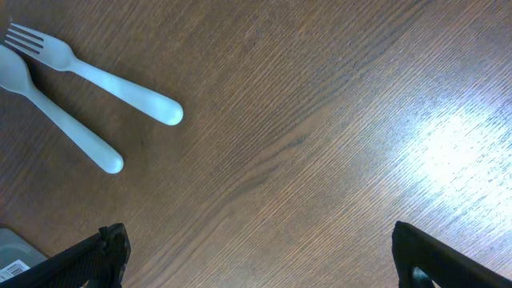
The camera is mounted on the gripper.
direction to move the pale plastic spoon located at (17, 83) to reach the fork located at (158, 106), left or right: right
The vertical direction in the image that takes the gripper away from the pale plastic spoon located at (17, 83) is down.
